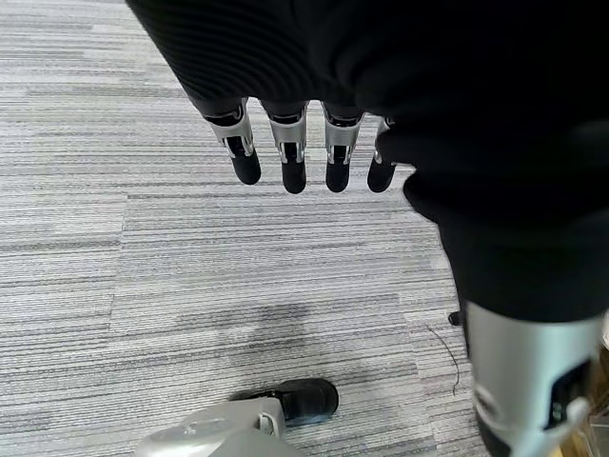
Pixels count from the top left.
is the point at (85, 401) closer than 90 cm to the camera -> Yes
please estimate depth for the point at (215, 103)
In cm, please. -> Around 10.3 cm.
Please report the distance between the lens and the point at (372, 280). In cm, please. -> Roughly 61.3 cm.
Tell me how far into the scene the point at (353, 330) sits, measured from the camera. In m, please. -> Around 0.562 m.
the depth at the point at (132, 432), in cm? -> Approximately 44.1 cm.
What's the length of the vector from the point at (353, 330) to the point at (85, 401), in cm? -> I'd say 44.2 cm.
